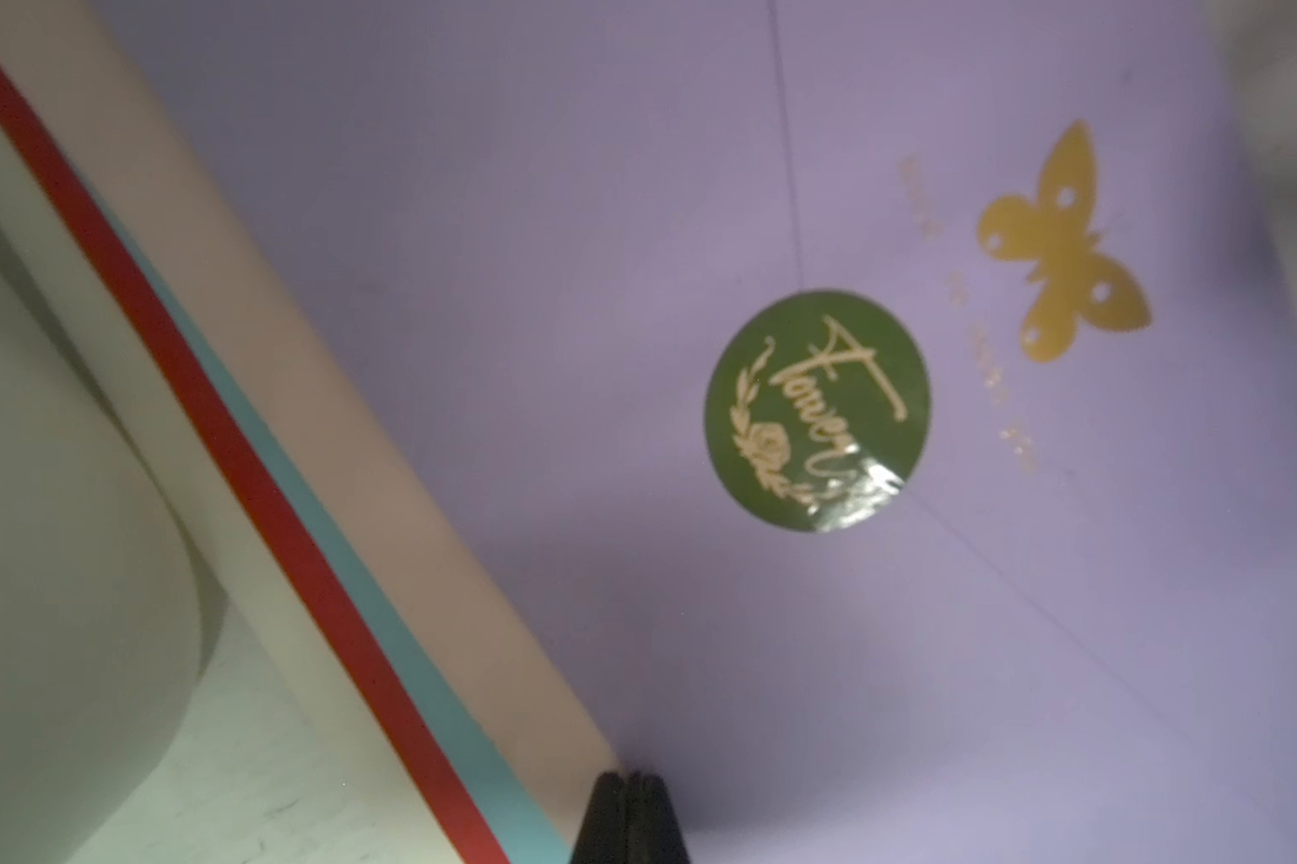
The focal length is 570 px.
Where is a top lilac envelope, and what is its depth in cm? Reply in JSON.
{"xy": [718, 641], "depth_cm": 9.3}
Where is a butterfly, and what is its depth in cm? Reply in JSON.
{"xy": [1064, 245], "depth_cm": 7.3}
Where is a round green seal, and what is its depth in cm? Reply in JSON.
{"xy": [814, 413], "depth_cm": 8.2}
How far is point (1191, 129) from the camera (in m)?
0.07
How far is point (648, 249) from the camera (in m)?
0.08
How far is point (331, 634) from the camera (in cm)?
9.7
